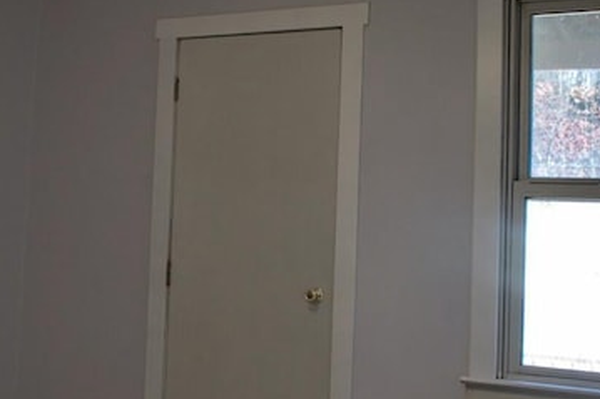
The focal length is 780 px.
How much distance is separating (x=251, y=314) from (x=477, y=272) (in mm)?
938

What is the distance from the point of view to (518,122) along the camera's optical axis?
3132mm

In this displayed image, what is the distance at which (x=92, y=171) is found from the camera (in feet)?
12.1

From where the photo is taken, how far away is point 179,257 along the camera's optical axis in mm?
3459

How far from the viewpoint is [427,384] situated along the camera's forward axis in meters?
3.06

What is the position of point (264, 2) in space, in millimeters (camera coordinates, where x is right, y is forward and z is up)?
(-158, 3460, 854)

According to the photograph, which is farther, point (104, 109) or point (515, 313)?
point (104, 109)

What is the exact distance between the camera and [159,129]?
3559 mm

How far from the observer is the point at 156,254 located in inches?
137

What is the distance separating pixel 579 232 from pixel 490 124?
1.69 ft

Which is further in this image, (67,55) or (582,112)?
(67,55)

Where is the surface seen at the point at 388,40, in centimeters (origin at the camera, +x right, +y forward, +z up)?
(35, 326, 64)

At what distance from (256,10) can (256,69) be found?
26cm

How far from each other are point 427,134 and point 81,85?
66.9 inches

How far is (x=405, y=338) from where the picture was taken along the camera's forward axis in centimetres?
310

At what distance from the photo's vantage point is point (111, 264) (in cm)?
360

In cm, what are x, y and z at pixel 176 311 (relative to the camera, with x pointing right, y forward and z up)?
(-55, 343, -50)

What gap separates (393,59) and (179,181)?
3.48ft

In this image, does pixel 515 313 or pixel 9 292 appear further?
pixel 9 292

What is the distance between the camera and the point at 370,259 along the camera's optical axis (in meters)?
3.18

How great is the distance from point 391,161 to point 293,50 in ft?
2.12
